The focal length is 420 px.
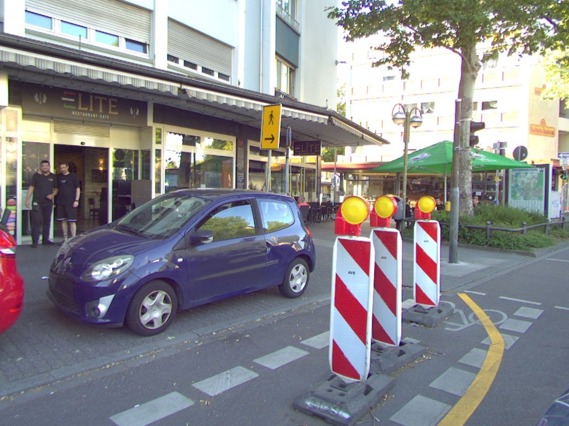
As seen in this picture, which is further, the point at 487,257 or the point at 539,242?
the point at 539,242

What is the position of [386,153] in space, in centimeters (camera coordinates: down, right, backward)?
(-467, 808, -3459)

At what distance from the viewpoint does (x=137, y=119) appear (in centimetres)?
1008

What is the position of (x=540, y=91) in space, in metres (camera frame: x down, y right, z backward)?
(-8.29, 17.86, -31.40)

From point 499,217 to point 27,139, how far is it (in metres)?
12.7

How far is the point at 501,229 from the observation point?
1137 centimetres

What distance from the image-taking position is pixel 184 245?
4454mm

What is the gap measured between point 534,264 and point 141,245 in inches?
333

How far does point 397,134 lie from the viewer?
1346 inches

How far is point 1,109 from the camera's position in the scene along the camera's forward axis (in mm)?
7821

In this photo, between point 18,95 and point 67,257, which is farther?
point 18,95

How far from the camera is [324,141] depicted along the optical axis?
20.6m

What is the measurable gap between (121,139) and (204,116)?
264 centimetres

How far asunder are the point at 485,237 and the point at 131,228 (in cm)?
978

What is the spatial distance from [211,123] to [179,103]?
1.59m

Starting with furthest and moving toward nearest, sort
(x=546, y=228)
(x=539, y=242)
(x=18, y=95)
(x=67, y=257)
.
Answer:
1. (x=546, y=228)
2. (x=539, y=242)
3. (x=18, y=95)
4. (x=67, y=257)

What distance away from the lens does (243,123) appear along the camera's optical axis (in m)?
13.8

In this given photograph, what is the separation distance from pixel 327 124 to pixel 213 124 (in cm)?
464

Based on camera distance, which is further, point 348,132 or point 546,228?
point 348,132

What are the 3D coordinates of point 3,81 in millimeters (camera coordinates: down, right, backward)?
(-2217, -4930, -6681)

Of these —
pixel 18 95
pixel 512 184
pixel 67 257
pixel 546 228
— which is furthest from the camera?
pixel 512 184

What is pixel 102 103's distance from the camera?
9.41 m

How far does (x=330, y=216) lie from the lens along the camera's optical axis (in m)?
22.6
